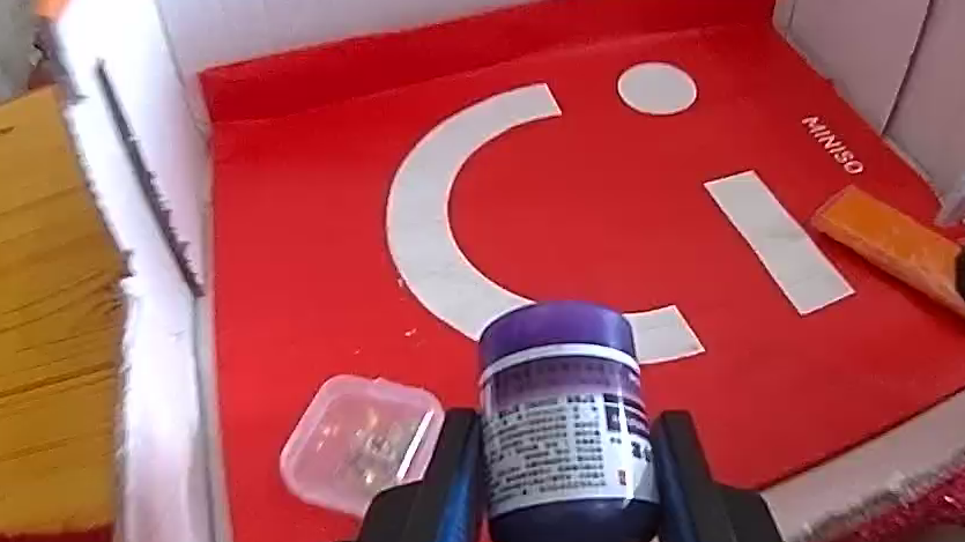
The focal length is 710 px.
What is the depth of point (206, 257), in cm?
21.3
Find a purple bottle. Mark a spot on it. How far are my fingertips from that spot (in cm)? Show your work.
Where the fingertips would meet: at (567, 437), depth: about 13.1 cm
Purple bottle: at (569, 463), depth: about 9.8 cm
Forward = object depth - fingertip depth = 9.8 - 13.1 = -3.3 cm
Right of the fingertips: about 0.0 cm
Down from the fingertips: about -0.5 cm
Total distance = sqrt(forward^2 + right^2 + down^2) = sqrt((-3.3)^2 + 0.0^2 + (-0.5)^2) = 3.3 cm
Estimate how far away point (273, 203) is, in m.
0.230
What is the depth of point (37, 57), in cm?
106.4
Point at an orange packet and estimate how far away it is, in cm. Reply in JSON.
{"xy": [865, 224], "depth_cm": 21.8}
